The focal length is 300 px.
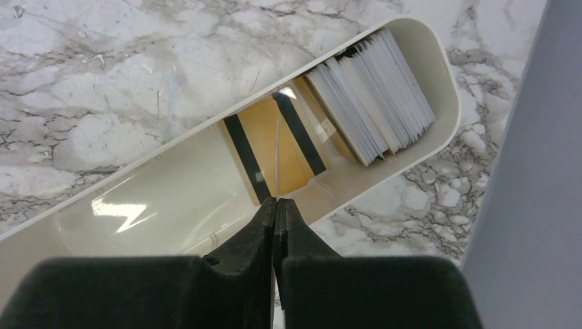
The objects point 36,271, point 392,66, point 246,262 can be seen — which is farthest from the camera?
point 392,66

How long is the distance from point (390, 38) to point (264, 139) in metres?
0.130

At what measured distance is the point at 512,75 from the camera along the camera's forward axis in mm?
317

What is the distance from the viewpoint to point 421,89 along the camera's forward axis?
239 millimetres

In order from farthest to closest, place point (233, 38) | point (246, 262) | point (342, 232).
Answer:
point (342, 232) → point (233, 38) → point (246, 262)

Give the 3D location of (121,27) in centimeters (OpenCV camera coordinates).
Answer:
(-13.4, -10.9, 23.0)

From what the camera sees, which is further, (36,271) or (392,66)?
(392,66)

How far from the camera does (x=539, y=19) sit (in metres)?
0.310

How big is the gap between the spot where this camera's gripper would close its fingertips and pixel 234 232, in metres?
0.148

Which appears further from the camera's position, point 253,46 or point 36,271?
point 253,46

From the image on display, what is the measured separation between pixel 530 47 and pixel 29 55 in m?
0.466

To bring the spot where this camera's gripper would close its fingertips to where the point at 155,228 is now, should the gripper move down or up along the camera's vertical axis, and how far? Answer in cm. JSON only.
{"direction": "down", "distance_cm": 3.7}

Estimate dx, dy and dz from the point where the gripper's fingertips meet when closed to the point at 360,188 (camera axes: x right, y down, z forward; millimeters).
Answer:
(57, -2, 74)

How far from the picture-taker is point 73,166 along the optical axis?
0.241 meters

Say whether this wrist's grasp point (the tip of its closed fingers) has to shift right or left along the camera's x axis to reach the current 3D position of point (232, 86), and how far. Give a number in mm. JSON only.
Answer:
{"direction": "left", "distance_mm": 46}

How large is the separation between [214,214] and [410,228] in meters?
0.209

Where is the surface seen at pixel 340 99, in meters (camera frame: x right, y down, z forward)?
(0.035, -0.049, 0.220)

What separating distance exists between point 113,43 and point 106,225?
15.2 cm

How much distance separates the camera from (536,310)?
0.306m

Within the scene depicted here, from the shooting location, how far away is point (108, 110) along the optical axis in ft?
0.785

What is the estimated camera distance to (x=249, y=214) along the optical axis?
11.10 inches

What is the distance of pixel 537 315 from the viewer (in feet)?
0.999

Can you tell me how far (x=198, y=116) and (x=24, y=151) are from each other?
0.136 m

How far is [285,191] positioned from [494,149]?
0.791 ft

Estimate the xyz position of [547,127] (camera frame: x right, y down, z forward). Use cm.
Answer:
(27.9, -4.3, 32.3)

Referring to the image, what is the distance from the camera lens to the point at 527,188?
334 mm
